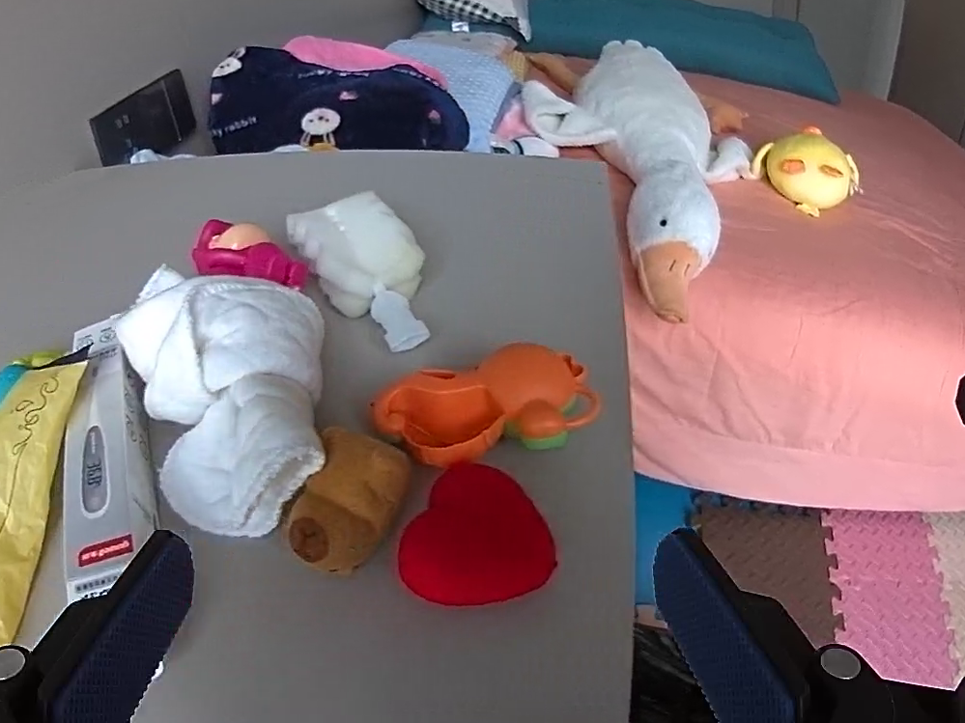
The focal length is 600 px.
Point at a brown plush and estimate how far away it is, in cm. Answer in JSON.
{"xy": [348, 517], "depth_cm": 17.0}
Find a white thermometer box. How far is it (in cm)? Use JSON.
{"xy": [106, 484], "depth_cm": 18.3}
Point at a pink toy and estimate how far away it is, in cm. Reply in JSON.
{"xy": [241, 252], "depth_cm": 27.1}
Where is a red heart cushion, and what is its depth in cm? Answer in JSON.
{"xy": [478, 546], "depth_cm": 16.9}
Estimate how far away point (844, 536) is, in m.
0.93
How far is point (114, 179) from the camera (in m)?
0.45
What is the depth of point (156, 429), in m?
0.23
